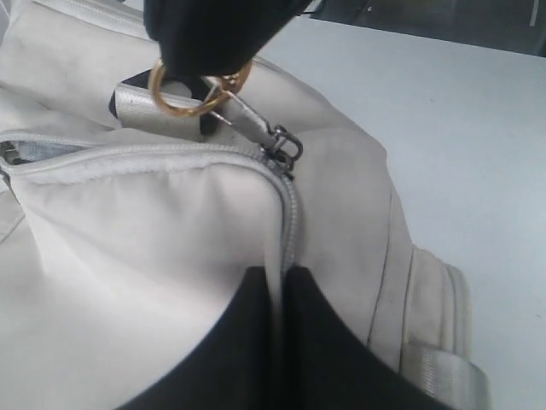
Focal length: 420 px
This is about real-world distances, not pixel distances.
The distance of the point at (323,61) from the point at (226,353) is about 548 millimeters.
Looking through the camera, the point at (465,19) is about 2492 millimeters away.
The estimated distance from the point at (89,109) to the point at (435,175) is 320 millimeters.
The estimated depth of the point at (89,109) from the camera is 232 millimeters.
